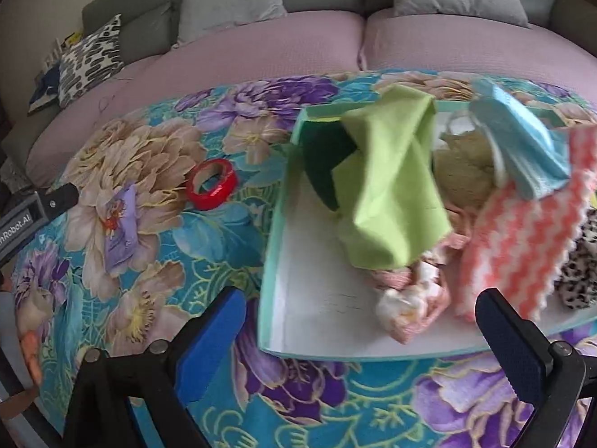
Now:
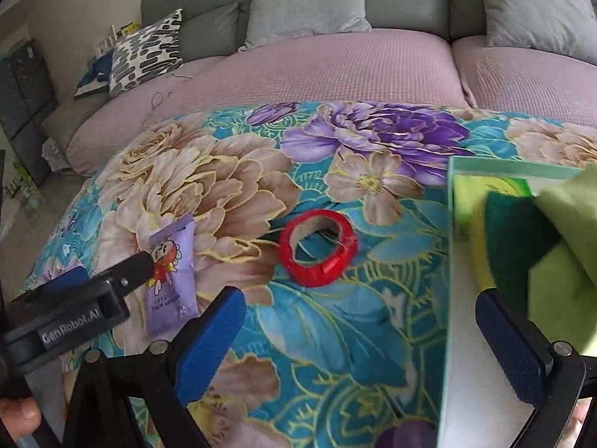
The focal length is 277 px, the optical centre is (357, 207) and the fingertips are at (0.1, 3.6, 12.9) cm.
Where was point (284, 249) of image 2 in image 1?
[189, 187]
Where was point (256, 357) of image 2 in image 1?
[172, 261]
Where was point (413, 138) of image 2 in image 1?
[292, 101]
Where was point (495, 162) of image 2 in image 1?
[341, 106]
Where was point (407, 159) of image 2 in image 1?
[283, 117]
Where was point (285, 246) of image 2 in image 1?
[189, 185]
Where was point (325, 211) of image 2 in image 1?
[217, 160]
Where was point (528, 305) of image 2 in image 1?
[335, 195]
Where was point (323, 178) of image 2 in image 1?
[222, 140]
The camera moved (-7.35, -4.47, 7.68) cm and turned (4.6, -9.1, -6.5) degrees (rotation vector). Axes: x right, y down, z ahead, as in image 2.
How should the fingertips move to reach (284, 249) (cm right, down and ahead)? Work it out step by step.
Same point in image 1: (189, 187)
Lens distortion: too large to triangulate
Estimated depth ≈ 18.1 cm
Right of the camera ≈ -5.0 cm
Down from the camera ≈ 2.8 cm
From the fingertips = (right, down, depth) - fingertips = (-5.0, 2.8, 18.1) - (0.1, 3.6, 12.9) = (-5.1, -0.8, 5.2) cm
Between the fingers? no
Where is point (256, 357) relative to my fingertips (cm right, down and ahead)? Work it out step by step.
Same point in image 1: (172, 261)
Lens distortion: too large to triangulate
Estimated depth ≈ 14.5 cm
Right of the camera ≈ -6.3 cm
Down from the camera ≈ 9.2 cm
From the fingertips = (right, down, depth) - fingertips = (-6.3, 9.2, 14.5) - (0.1, 3.6, 12.9) = (-6.4, 5.6, 1.6) cm
Between the fingers? no
